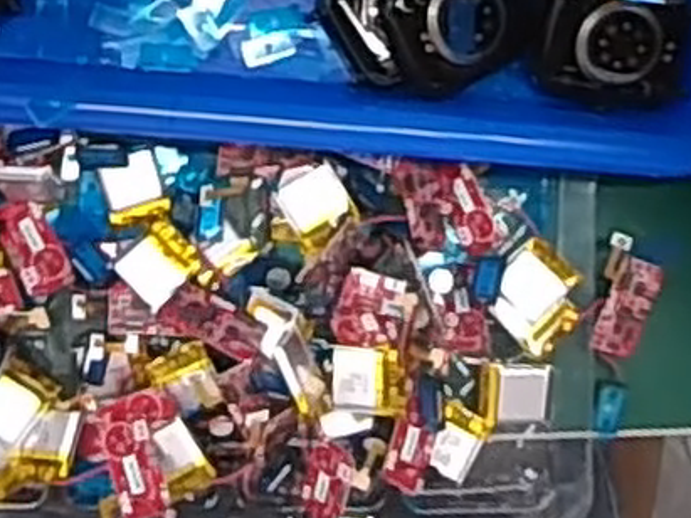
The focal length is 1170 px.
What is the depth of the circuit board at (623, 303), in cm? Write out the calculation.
Edges: (646, 260), (603, 361)
Real size ≈ 3.3 cm
Size in the image = sqrt((646 - 603)^2 + (361 - 260)^2) = 110 px
Distance = focal length * real size / size in the image = 1170 * 3.3 / 110 = 35.1 cm
